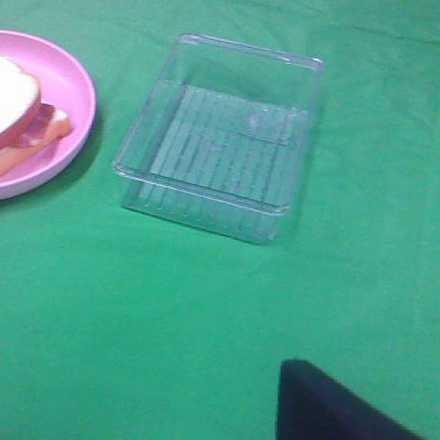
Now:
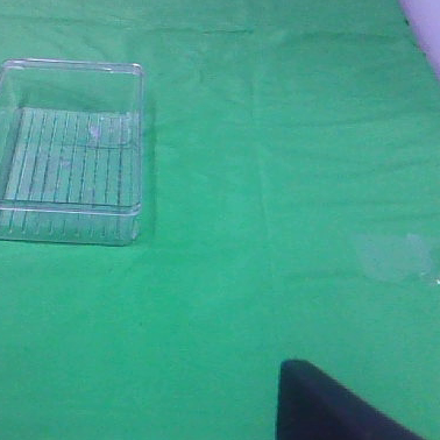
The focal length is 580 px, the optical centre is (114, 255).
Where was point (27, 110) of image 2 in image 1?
[190, 87]
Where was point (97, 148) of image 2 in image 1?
[252, 139]
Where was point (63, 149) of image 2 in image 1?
[217, 134]
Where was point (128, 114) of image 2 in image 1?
[294, 110]
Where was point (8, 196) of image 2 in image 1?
[153, 169]
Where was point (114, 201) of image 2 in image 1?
[258, 197]
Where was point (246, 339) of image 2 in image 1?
[368, 373]
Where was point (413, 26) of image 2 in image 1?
out of view
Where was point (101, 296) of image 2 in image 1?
[223, 290]
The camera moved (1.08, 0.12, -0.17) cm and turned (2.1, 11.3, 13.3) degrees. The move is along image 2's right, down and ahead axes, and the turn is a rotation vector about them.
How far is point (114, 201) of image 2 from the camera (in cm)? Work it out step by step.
Match in image 1: (258, 197)
Lens distortion: small
Corrected for the turn = (258, 197) rotated by (-2.1, -11.3, -13.3) degrees = (127, 202)
Parallax in x = 127 - 114 = 13 px
Pixels from centre = 127 - 114 = 13 px
Depth = (focal length * move right - pixels from centre * move ahead) / parallax = (580 * 1.08 - 13 * (-0.17)) / 13 = (626.4 - (-2.21)) / 13 = 628.61 / 13 = 48.4 cm
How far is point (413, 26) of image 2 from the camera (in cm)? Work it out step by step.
Match in image 1: out of view, so can't triangulate
Estimated depth ~ 69.1 cm
